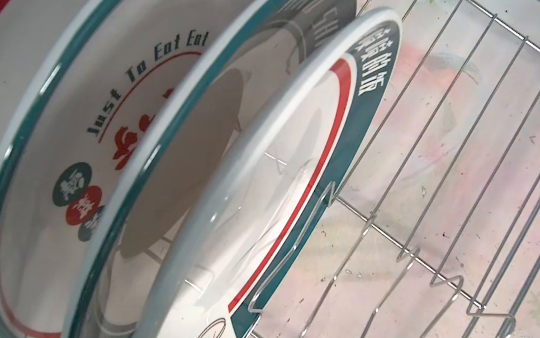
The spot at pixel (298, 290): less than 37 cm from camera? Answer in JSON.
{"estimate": true}
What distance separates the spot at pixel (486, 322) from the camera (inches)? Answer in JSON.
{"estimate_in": 11.5}
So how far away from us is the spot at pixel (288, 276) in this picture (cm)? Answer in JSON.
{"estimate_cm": 28.6}
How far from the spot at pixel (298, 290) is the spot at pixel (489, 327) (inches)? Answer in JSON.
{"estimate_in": 6.1}
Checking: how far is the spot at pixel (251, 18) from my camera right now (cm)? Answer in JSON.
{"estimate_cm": 9.7}
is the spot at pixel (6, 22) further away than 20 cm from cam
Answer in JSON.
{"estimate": false}
